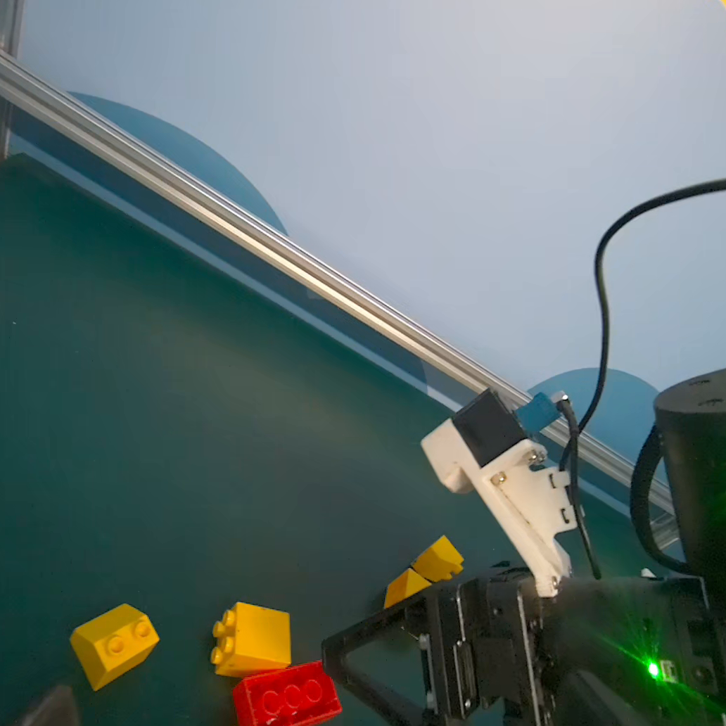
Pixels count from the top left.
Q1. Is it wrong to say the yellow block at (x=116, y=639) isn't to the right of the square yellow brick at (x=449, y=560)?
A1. no

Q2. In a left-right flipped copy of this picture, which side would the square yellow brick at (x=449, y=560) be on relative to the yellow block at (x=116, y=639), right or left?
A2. left

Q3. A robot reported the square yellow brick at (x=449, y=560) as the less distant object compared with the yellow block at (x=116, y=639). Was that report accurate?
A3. no

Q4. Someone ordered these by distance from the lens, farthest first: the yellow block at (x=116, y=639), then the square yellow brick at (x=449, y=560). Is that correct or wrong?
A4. wrong

